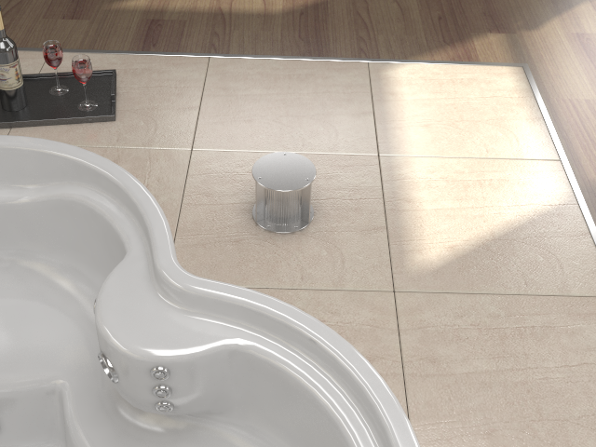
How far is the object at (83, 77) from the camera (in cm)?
228.9
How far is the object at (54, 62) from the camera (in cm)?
234.8
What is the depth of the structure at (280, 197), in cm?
196.8
